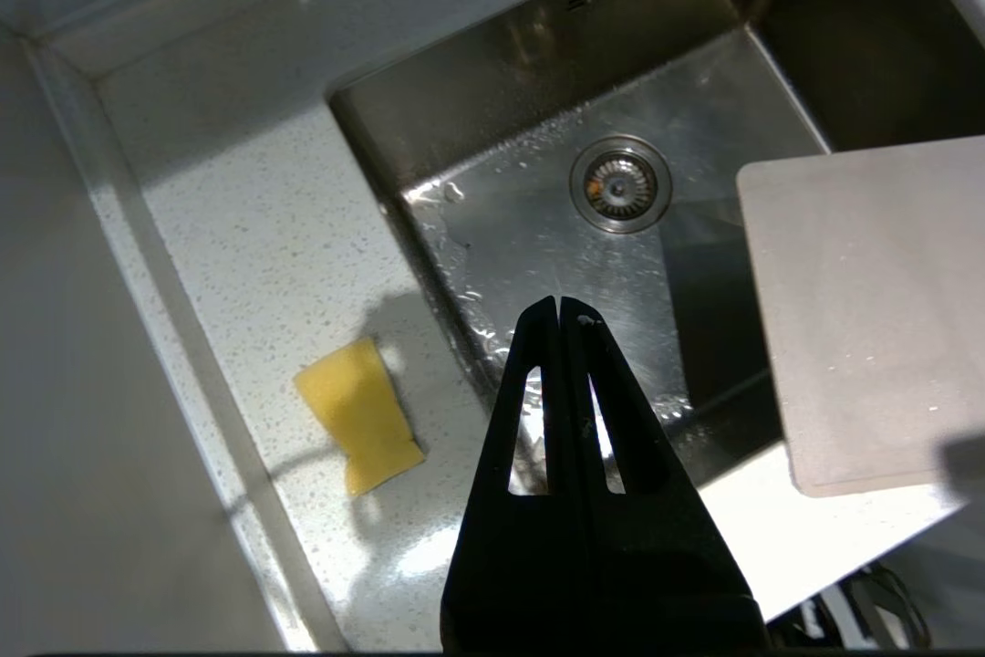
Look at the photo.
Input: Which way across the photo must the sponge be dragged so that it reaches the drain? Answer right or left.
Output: Right.
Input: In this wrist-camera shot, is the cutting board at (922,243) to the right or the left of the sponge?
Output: Right.
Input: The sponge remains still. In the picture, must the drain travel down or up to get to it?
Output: Down.
